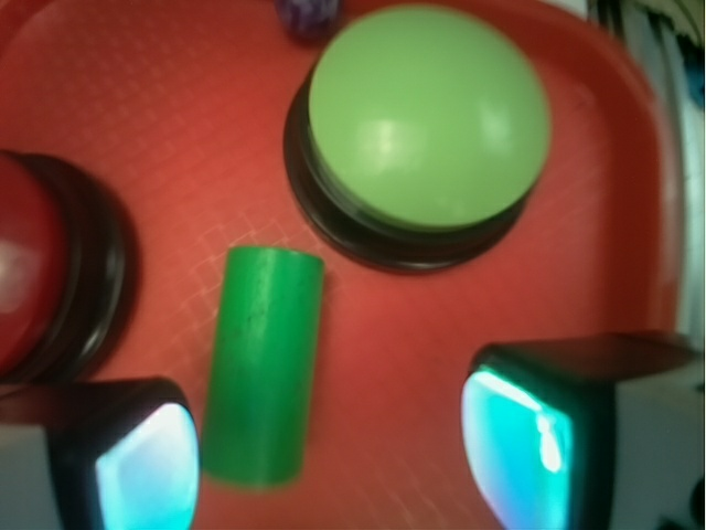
**Distance of the point at (19,51) from the lens?**
13.2 centimetres.

**How far away does the point at (335,487) sit from the point where this was shot?**
11.6 centimetres.

**Need depth of the point at (494,296) from the camera.**
12.6 centimetres.

**Please compare the point at (61,335) and the point at (65,117) and say which is nearer to the camera.**
The point at (61,335).

